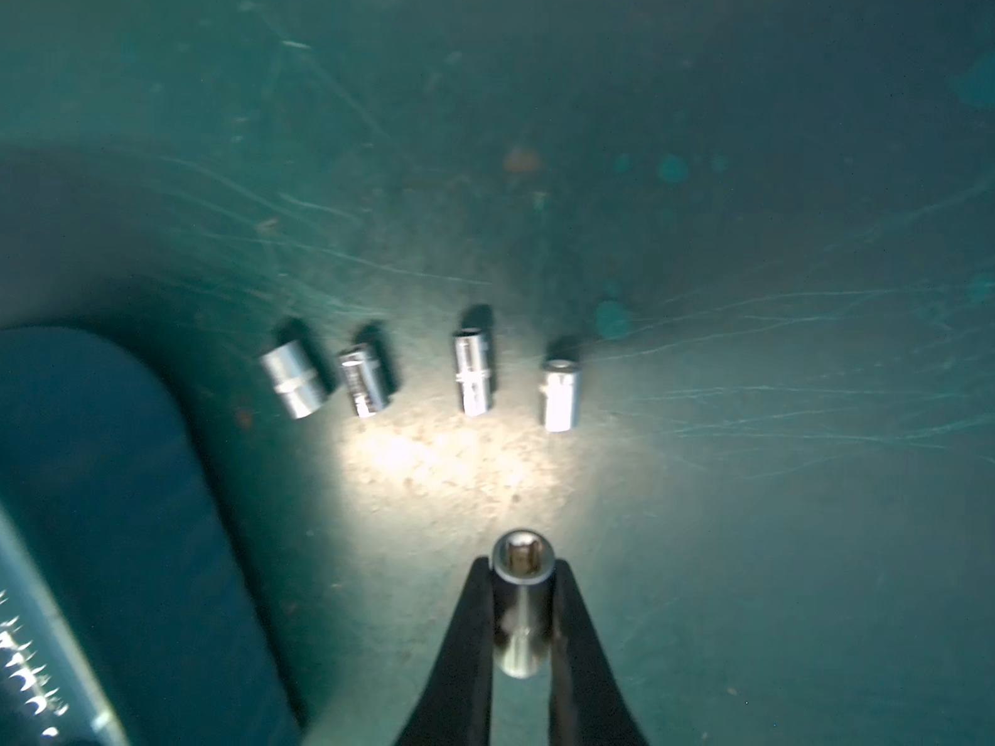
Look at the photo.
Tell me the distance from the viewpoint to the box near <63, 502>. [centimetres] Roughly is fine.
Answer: Roughly 11cm.
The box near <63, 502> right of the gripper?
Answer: No.
